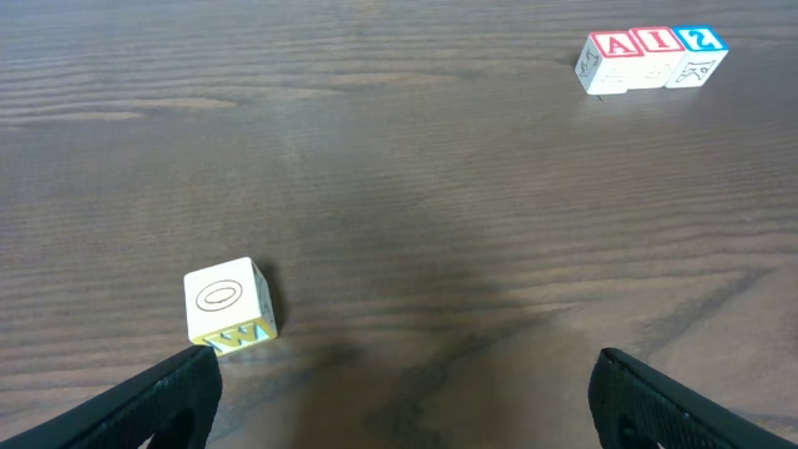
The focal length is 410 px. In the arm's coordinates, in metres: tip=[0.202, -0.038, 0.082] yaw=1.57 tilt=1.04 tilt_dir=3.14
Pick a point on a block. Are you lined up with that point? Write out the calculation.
Block: pixel (228, 301)
Spot straight below the gripper: (395, 424)
Offset right in the image ~ -0.071 m
Offset up in the image ~ 0.042 m
Image right, in the arm's axes = (cos(yaw), sin(yaw)) = (cos(1.57), sin(1.57)) = (0.001, 1.000)
Image up, in the arm's axes = (-sin(yaw), cos(yaw)) = (-1.000, 0.001)
Move = offset right * image right + offset up * image up = -0.071 * (0.001, 1.000) + 0.042 * (-1.000, 0.001) = (-0.042, -0.071) m
Goal = tip + move = (0.202, -0.038) + (-0.042, -0.071) = (0.160, -0.109) m
Distance to move = sqrt((-0.042)**2 + (-0.071)**2) = 0.082 m
Lined up (within 0.02 m)? 0.082 >= 0.02, so no
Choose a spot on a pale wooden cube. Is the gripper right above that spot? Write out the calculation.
Pale wooden cube: pixel (607, 69)
Spot straight below the gripper: (395, 424)
Offset right in the image ~ 0.140 m
Offset up in the image ~ 0.216 m
Image right, in the arm's axes = (cos(yaw), sin(yaw)) = (cos(1.57), sin(1.57)) = (0.001, 1.000)
Image up, in the arm's axes = (-sin(yaw), cos(yaw)) = (-1.000, 0.001)
Move = offset right * image right + offset up * image up = 0.140 * (0.001, 1.000) + 0.216 * (-1.000, 0.001) = (-0.216, 0.140) m
Goal = tip + move = (0.202, -0.038) + (-0.216, 0.140) = (-0.014, 0.102) m
Distance to move = sqrt((-0.216)**2 + 0.140**2) = 0.257 m
Lined up (within 0.02 m)? 0.257 >= 0.02, so no
